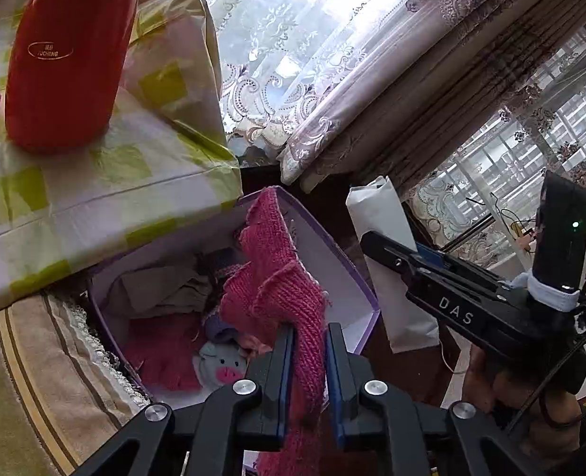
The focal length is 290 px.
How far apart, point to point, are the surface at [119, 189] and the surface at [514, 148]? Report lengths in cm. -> 206.5 cm.
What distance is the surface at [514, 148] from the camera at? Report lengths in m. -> 1.432 m.
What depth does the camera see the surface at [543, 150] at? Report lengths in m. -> 1.256 m.
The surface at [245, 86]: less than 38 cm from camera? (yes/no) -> No.
